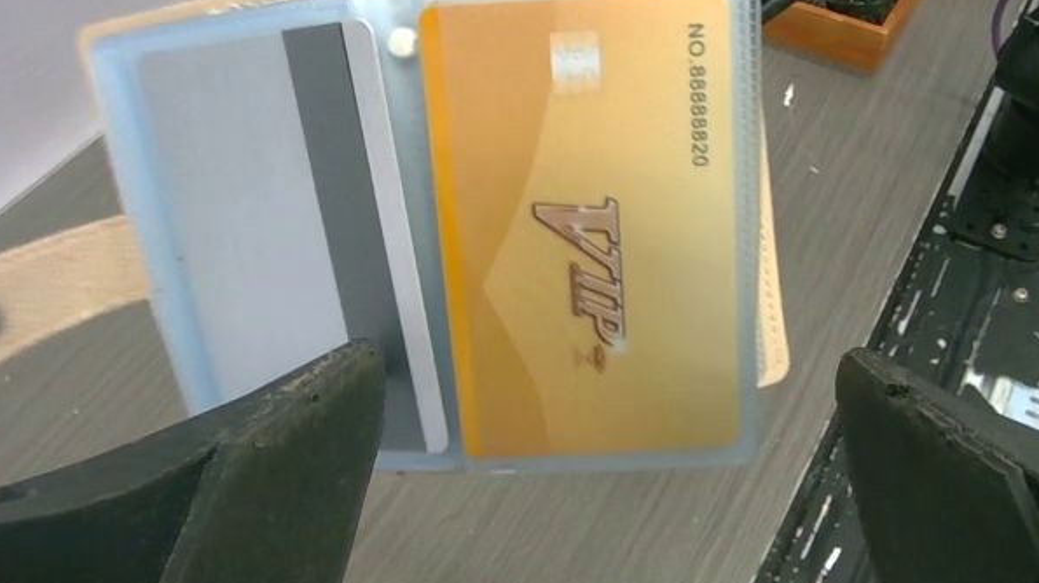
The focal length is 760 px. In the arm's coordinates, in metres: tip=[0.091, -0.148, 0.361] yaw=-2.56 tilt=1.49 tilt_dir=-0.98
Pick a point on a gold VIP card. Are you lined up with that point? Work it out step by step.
Gold VIP card: at (587, 217)
Going straight down, the gripper lands at: (607, 355)
Error right in the picture ≈ -0.002 m
Error up in the picture ≈ 0.013 m
Picture right, in the arm's axes = (cos(yaw), sin(yaw)) = (cos(-2.56), sin(-2.56)) = (-0.836, -0.549)
Picture up, in the arm's axes = (-sin(yaw), cos(yaw)) = (0.549, -0.836)
Move = error right × picture right + error up × picture up = -0.002 × (-0.836, -0.549) + 0.013 × (0.549, -0.836) = (0.009, -0.010) m
Target = tip + move = (0.091, -0.148) + (0.009, -0.010) = (0.100, -0.158) m
Length of the move = √(0.009² + (-0.010)²) = 0.013 m
Lined up (within 0.02 m)? 0.013 < 0.02, so yes
